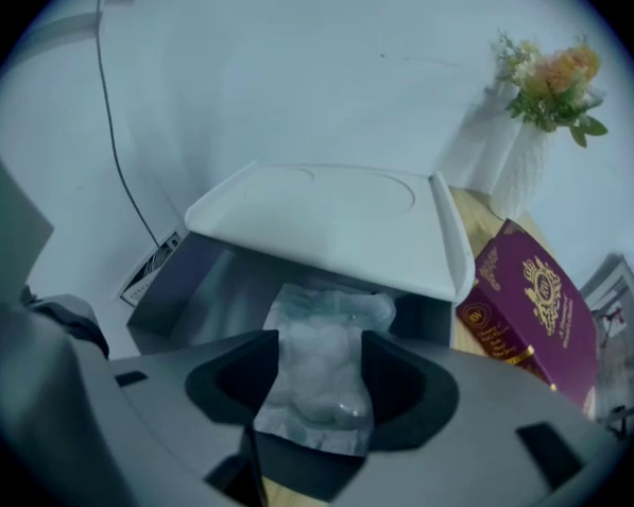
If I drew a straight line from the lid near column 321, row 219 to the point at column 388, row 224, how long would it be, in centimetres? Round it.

It's about 5 cm.

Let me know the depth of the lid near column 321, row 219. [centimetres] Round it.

Somewhere near 12 cm.

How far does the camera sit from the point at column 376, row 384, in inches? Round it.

Maybe 3 in.

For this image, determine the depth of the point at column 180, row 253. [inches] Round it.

Close to 5 in.

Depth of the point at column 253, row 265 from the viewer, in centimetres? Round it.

The camera is 18 cm from the point at column 253, row 265.

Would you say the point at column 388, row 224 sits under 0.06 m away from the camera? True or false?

false

